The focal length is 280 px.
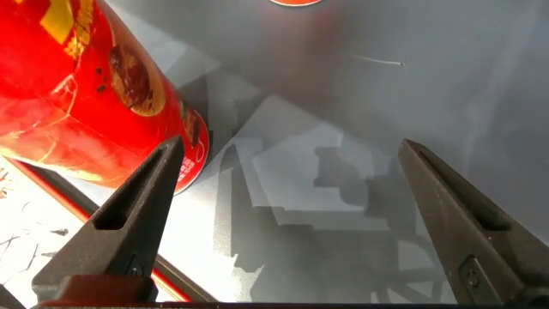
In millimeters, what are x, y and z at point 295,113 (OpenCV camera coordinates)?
(13, -26, 183)

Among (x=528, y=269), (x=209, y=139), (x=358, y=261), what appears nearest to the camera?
(x=528, y=269)

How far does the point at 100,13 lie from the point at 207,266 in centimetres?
12.7

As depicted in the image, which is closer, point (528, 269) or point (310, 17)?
point (528, 269)

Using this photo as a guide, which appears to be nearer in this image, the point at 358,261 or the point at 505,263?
the point at 505,263

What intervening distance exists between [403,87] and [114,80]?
0.165m

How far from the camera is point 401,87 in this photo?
0.602 feet

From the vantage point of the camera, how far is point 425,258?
0.148m

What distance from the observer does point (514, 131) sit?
0.168m

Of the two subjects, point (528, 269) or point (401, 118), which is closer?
point (528, 269)

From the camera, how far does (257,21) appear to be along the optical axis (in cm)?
21.2

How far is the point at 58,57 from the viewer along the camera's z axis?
0.073m

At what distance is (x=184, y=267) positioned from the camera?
156 millimetres

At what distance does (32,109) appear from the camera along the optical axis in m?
0.073

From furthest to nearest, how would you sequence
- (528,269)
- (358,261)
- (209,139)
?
(209,139), (358,261), (528,269)

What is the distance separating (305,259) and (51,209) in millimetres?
161

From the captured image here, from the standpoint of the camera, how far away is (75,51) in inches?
3.00

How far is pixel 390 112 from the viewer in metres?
0.178

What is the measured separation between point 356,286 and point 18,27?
162 mm

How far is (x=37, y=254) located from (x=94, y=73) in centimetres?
15.1

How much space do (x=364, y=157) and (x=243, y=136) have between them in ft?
0.249

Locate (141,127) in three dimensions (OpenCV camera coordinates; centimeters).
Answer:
(-5.3, -1.0, 11.1)

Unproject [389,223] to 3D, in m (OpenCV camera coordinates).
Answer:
(0.063, 0.039, 0.155)
